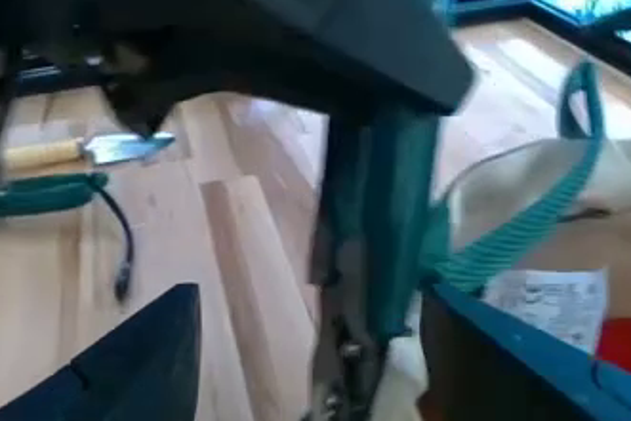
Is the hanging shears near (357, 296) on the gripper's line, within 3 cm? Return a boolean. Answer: true
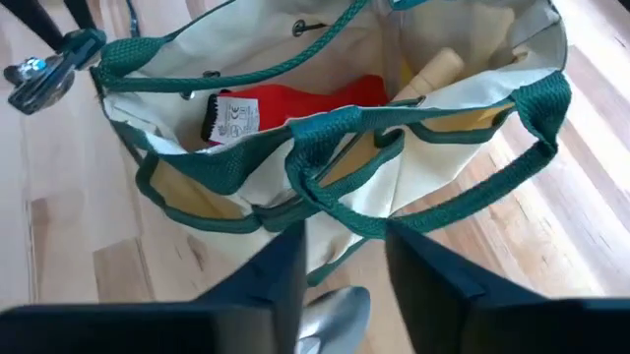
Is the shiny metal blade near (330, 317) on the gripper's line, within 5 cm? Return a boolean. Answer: false
